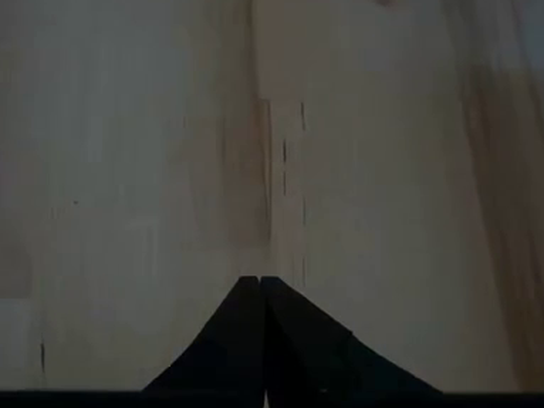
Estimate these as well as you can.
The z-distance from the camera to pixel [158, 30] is 20.9 centimetres.
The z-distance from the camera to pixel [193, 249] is 18.2 centimetres.
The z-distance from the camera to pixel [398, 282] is 20.9 centimetres.
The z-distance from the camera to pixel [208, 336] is 7.2 centimetres.
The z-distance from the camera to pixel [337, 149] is 22.0 centimetres.
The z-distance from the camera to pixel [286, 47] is 23.0 centimetres.
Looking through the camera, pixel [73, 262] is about 16.5 centimetres away.
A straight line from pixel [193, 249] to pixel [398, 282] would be 9.1 centimetres long.
